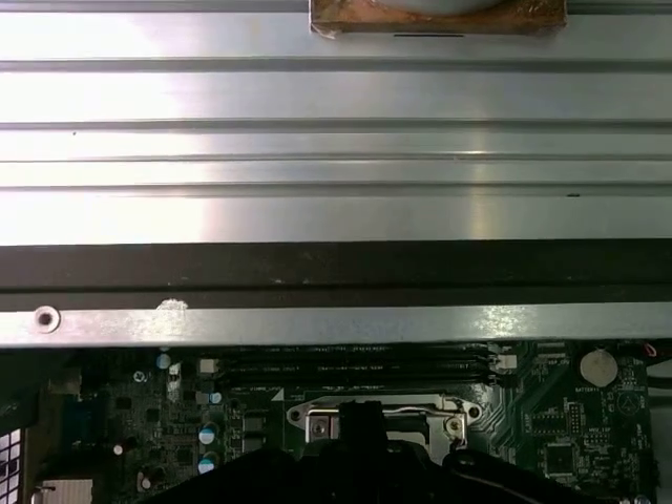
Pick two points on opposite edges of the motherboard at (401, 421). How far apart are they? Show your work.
Physical span ~ 30.5 cm
Endpoints: (62, 423), (649, 421)
Span in pixels = sqrt((649 - 62)**2 + (423 - 421)**2) = 587 px
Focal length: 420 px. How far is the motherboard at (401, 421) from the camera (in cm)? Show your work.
Depth = focal length * physical span / span in pixels = 420 * 30.5 / 587 = 21.8 cm
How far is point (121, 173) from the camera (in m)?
0.250
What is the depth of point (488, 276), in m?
0.075
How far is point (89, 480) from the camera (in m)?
0.186
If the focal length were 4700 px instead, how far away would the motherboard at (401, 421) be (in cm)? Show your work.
Depth = focal length * physical span / span in pixels = 4700 * 30.5 / 587 = 244.2 cm
